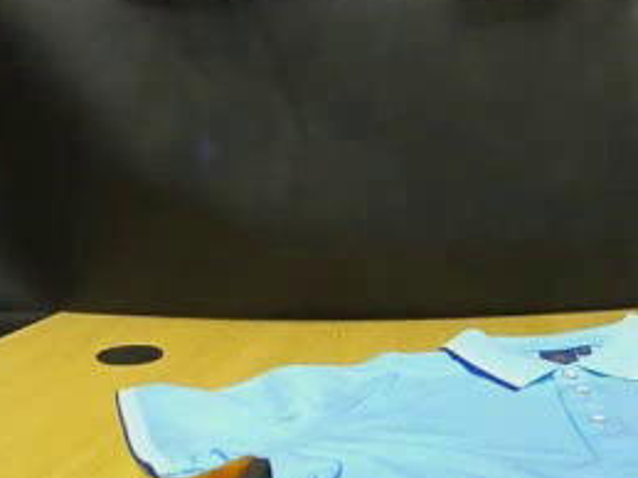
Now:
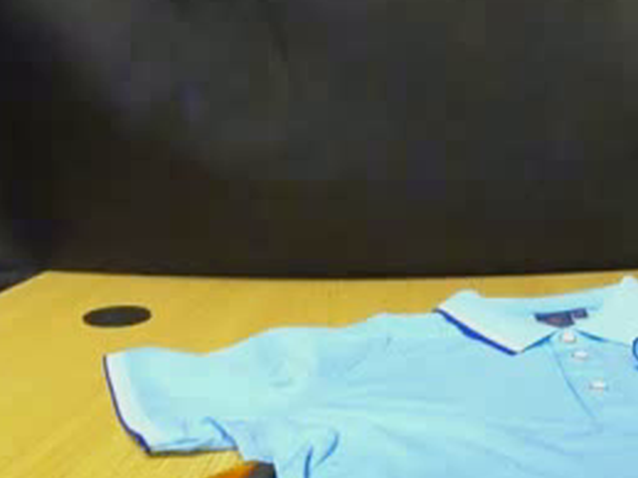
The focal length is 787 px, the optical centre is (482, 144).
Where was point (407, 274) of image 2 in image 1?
[415, 315]
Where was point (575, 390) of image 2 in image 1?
[575, 423]
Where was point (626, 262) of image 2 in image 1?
[630, 301]
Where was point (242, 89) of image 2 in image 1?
[252, 134]
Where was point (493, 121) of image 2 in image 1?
[499, 163]
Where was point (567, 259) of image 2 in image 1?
[572, 299]
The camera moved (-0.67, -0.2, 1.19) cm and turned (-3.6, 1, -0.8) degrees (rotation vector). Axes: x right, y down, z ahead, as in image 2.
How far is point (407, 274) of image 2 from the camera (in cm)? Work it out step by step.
In image 1: (415, 315)
Lens distortion: too large to triangulate
Depth: about 66.8 cm
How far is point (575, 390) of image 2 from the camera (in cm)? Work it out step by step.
In image 1: (575, 423)
Lens distortion: too large to triangulate
Depth: about 39.1 cm
